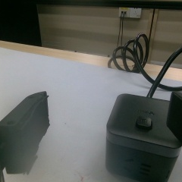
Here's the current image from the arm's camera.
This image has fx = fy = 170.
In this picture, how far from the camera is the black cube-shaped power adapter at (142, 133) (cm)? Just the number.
13

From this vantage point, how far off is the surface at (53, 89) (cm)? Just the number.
29

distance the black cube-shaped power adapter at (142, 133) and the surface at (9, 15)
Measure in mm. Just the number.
1223

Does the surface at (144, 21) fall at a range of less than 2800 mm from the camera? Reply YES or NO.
YES

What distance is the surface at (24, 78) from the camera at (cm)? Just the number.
33

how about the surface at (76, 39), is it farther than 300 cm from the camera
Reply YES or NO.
NO

